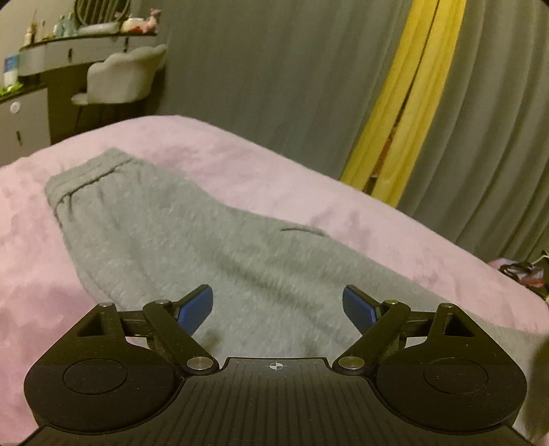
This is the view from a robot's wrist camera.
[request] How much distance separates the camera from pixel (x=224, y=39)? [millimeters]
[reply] I'd estimate 1076 mm.
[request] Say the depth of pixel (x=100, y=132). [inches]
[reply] Its depth is about 18.1 in.
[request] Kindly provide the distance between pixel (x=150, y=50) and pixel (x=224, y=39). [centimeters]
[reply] roughly 40.5 cm
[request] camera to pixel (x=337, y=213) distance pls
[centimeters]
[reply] It's 42.8 cm away.
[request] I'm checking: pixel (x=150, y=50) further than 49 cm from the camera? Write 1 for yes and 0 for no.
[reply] 1
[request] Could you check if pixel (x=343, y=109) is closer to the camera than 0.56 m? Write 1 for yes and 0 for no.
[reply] 0
